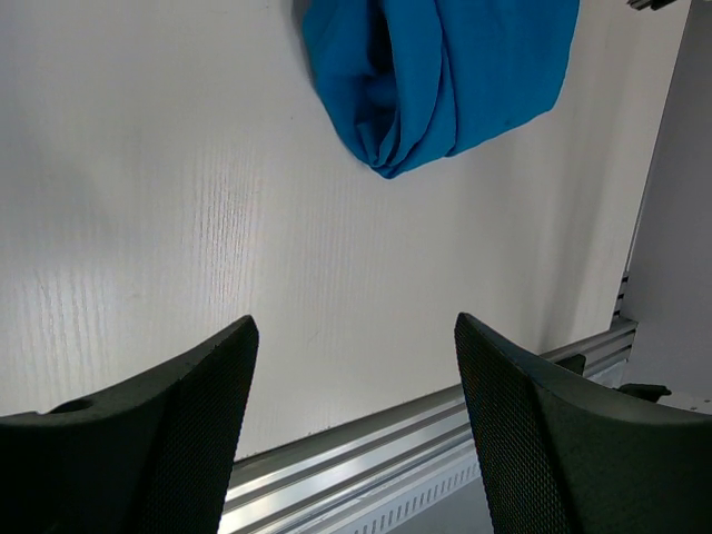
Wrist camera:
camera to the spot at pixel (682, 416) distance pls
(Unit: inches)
Approx. 2.6 in
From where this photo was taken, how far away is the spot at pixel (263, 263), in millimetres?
Approx. 272 mm
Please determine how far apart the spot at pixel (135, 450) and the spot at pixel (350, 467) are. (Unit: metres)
Approx. 0.340 m
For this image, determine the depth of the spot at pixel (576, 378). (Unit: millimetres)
Approx. 91 mm
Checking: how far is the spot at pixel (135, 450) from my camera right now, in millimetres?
Approx. 70 mm
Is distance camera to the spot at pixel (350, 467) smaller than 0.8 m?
Yes
